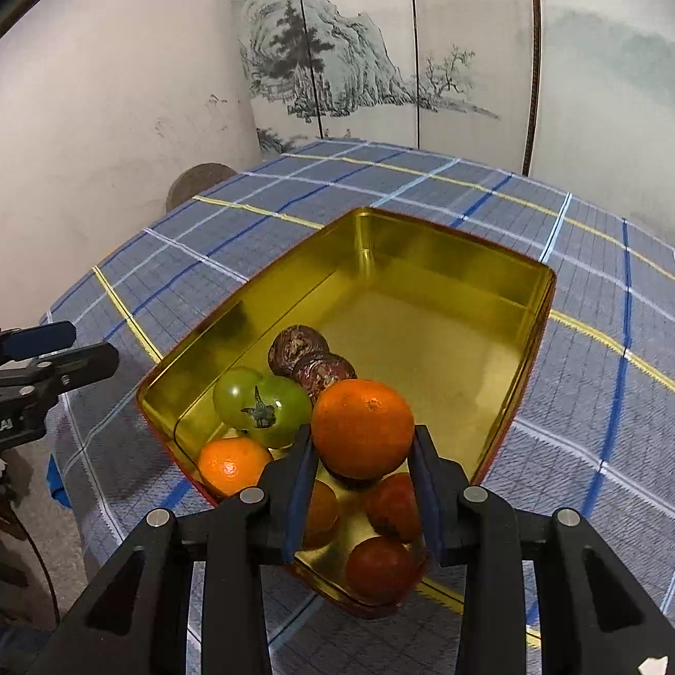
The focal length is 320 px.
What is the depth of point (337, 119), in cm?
109.9
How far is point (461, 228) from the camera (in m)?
0.318
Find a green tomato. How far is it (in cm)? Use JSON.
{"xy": [270, 406], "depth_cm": 14.2}
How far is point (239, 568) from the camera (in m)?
0.051
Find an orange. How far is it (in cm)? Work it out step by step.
Pixel: (362, 422)
Opposite edges: (312, 422), (412, 437)
Apparent size = √((412 - 312)² + (437 - 422)²) = 101 px
True size ≈ 3.4 cm
Depth = focal length · true size / apparent size = 320 · 3.4 / 101 = 10.8 cm
